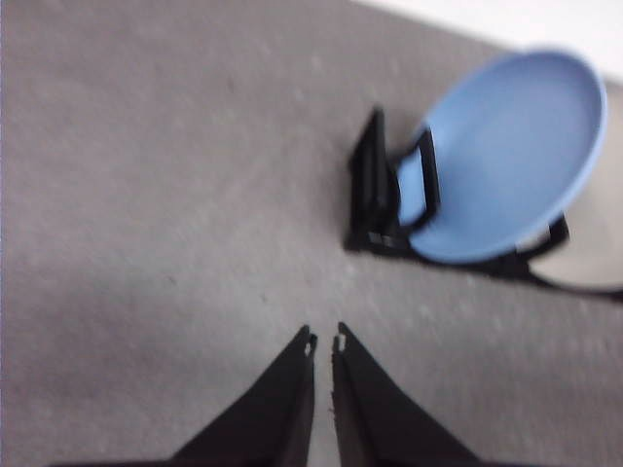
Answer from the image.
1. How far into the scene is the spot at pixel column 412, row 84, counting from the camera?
59 centimeters
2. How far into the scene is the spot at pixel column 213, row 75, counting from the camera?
49 centimeters
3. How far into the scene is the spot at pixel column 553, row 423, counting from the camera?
37 centimeters
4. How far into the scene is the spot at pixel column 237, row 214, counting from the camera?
40 centimeters
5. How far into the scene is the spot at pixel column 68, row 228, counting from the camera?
35 centimeters
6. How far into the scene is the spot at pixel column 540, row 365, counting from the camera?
40 centimeters
